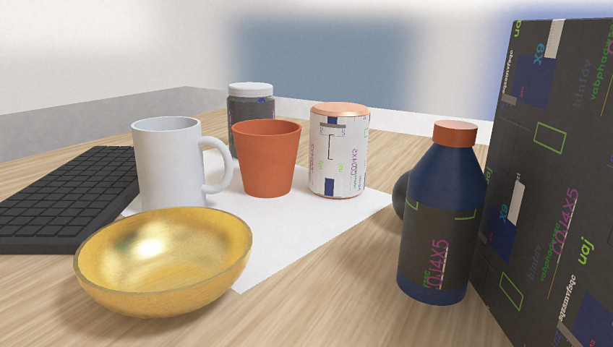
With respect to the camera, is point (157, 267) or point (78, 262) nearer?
point (78, 262)

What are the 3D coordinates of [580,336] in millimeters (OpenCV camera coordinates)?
(143, 85, 204)

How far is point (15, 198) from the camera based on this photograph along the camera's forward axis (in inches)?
16.89

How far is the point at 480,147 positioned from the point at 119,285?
0.639 meters

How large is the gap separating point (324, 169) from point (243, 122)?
4.92 inches

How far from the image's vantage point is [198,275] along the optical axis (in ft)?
1.068

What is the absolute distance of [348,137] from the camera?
455 millimetres

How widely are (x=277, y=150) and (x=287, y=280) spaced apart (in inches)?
6.85

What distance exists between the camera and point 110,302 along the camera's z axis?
0.246m

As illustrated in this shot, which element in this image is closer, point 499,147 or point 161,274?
point 499,147

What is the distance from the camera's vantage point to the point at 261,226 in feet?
1.366

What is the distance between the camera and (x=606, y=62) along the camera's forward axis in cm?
18.9

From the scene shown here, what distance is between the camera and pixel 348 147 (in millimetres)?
459

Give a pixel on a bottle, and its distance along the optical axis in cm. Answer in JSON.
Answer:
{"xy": [442, 217], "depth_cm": 27.9}

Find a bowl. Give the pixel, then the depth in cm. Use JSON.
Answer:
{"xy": [164, 260], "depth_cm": 34.3}

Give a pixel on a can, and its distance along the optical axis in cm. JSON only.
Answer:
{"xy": [338, 149], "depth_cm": 45.9}

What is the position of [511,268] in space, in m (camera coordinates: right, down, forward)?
(0.141, 0.066, 0.269)

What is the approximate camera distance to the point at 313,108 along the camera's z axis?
0.471 meters

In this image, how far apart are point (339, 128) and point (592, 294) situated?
0.298m

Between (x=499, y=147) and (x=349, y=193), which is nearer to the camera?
(x=499, y=147)

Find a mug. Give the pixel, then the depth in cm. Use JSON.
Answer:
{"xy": [175, 162], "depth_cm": 40.7}
